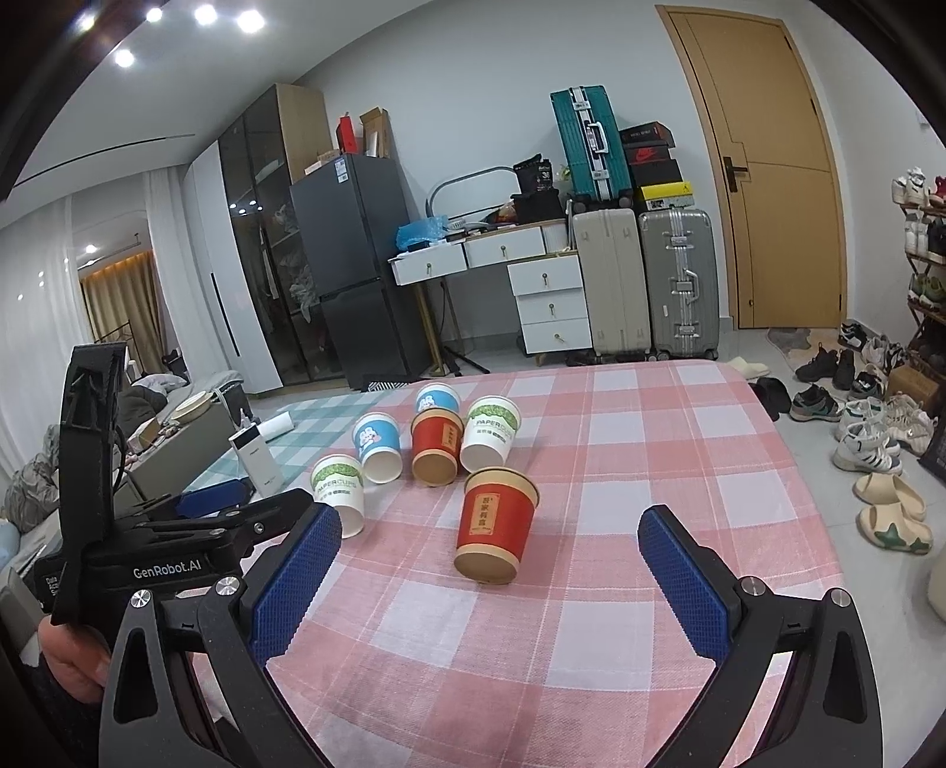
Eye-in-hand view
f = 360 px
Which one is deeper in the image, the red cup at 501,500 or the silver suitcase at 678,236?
the silver suitcase
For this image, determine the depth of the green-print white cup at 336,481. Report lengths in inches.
15.1 inches
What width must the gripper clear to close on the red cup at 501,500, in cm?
5.9 centimetres
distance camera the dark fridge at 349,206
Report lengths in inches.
66.7 inches
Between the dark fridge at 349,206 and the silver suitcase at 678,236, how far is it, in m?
1.705 metres
